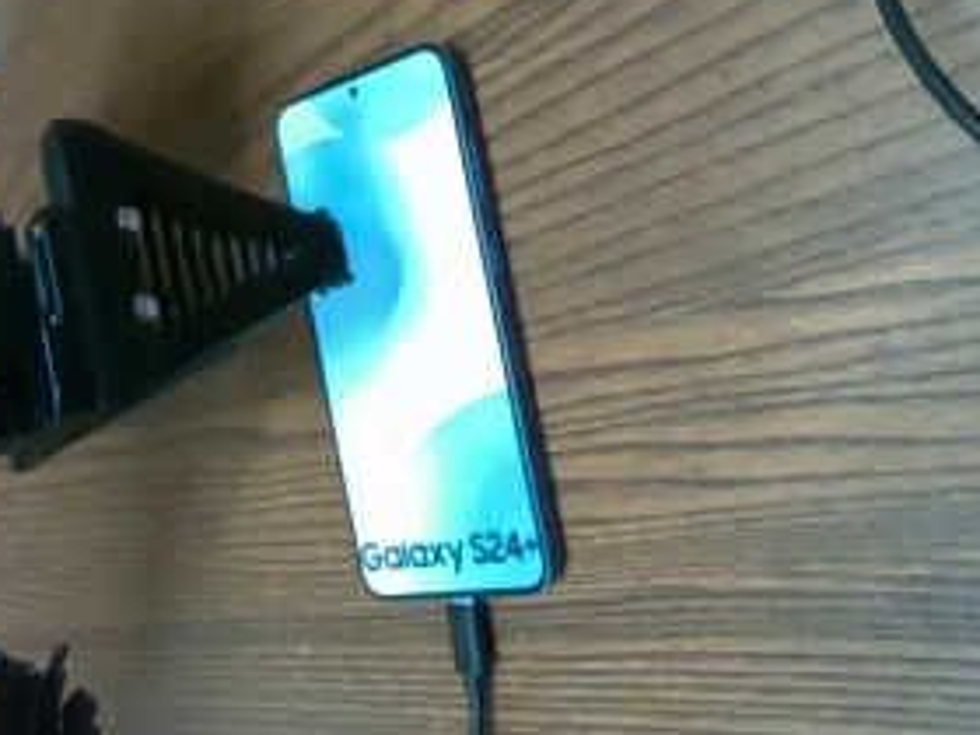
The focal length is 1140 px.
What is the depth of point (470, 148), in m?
0.32
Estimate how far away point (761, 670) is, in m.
0.29
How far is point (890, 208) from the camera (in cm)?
26.5
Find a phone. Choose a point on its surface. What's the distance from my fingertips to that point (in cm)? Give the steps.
Where the fingertips would meet: pixel (609, 712), depth ≈ 9.5 cm
Phone: pixel (418, 330), depth ≈ 33.4 cm
Forward = object depth − fingertip depth = 33.4 − 9.5 = 23.9 cm
Right of the fingertips ≈ -5.7 cm
Down from the fingertips ≈ -2.5 cm
Distance = √(forward² + right² + down²) = √(23.9² + (-5.7)² + (-2.5)²) = 24.7 cm
